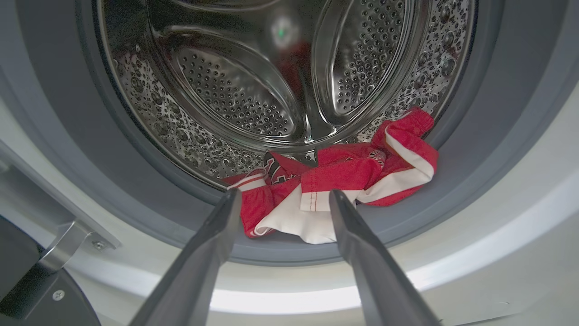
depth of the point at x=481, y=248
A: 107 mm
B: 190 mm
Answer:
B: 190 mm
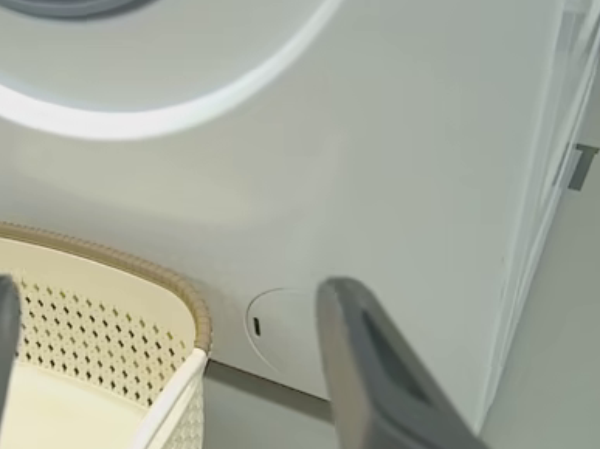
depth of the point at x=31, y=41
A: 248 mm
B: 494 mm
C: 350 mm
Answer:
B: 494 mm
